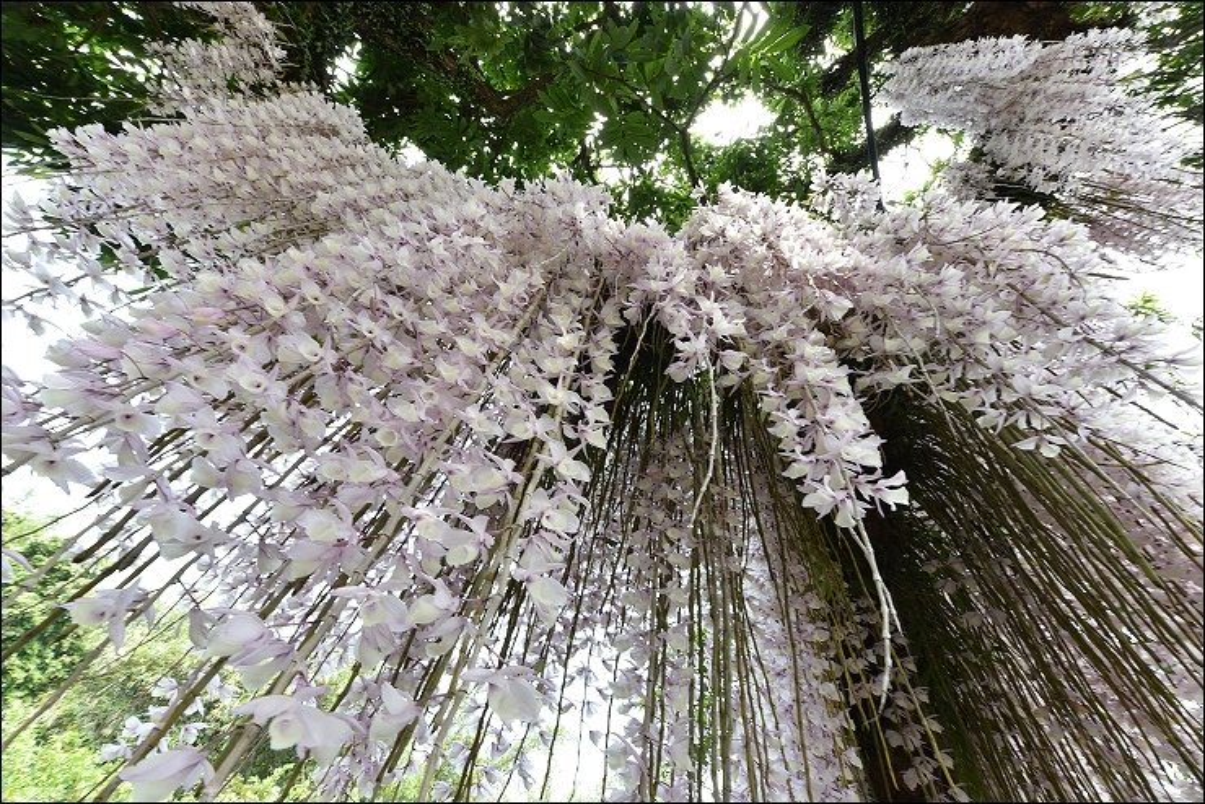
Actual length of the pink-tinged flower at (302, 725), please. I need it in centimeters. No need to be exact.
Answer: approx. 5 centimeters
